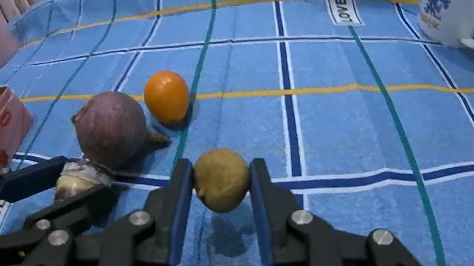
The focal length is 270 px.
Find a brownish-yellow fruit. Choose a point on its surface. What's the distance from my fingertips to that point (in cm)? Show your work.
Where the fingertips would meet: pixel (220, 174), depth ≈ 12.9 cm
Brownish-yellow fruit: pixel (220, 170), depth ≈ 10.9 cm
Ahead = object depth - fingertip depth = 10.9 - 12.9 = -2.0 cm
Right of the fingertips ≈ 0.0 cm
Down from the fingertips ≈ -0.7 cm
Distance = √(ahead² + right² + down²) = √((-2.0)² + 0.0² + (-0.7)²) = 2.1 cm
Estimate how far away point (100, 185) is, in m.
0.13
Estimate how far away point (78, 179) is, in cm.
13.4
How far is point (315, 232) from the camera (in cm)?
6.9
